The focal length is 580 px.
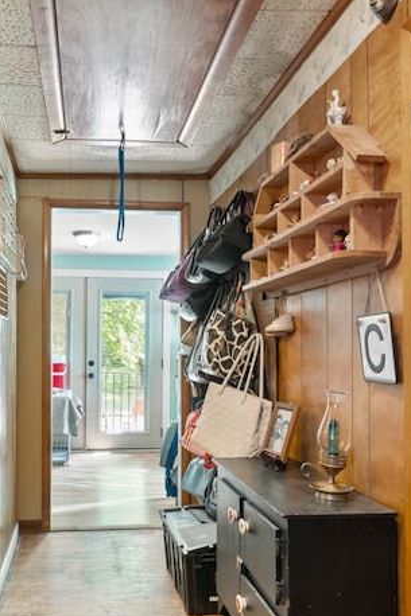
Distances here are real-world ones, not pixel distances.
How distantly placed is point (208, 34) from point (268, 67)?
0.47 metres

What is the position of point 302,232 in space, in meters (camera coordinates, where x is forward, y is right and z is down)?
(2.11, 0.33, -0.26)

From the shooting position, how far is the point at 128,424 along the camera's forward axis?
6808mm

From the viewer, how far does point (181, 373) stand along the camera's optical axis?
12.6 feet

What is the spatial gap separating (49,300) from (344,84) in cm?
242

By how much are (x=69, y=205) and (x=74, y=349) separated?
3094 millimetres

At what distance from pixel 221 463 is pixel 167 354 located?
4.38m

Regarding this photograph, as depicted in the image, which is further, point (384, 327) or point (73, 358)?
point (73, 358)

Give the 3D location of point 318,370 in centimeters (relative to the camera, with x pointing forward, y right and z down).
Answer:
(231, 42, 25)

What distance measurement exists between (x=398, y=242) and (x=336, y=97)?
0.61 m

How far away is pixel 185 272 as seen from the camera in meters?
3.38

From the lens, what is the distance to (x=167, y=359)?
6.78 metres

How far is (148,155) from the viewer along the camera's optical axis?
11.7ft

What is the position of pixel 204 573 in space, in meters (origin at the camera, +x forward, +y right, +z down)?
(2.57, -0.01, 1.19)

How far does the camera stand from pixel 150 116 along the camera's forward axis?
9.50 ft

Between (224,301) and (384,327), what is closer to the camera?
(384,327)

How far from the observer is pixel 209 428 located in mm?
2866

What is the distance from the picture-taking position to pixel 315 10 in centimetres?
216

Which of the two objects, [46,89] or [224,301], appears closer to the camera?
[46,89]

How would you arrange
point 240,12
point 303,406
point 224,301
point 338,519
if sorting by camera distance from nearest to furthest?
point 338,519, point 240,12, point 303,406, point 224,301

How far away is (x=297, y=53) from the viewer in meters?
2.45

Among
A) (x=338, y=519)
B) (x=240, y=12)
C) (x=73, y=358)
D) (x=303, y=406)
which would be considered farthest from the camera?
(x=73, y=358)

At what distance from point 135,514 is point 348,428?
8.46ft
